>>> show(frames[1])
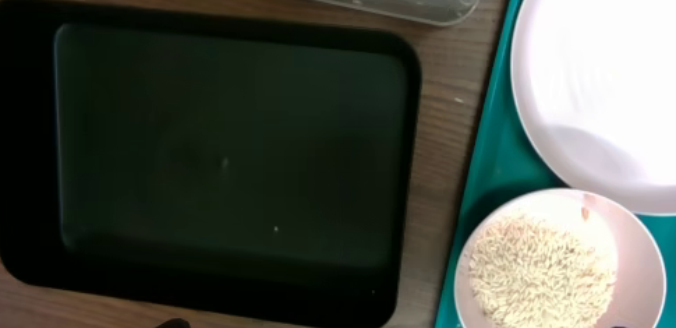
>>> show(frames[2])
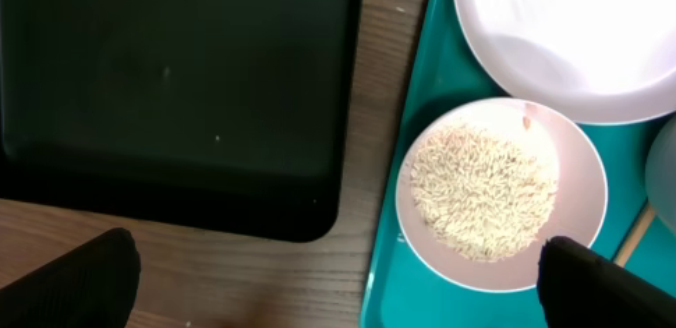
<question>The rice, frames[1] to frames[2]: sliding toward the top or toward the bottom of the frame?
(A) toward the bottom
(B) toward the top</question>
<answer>(B) toward the top</answer>
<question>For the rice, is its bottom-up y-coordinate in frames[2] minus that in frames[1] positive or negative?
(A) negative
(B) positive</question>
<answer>(B) positive</answer>
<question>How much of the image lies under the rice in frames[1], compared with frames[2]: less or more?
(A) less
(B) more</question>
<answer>(A) less</answer>
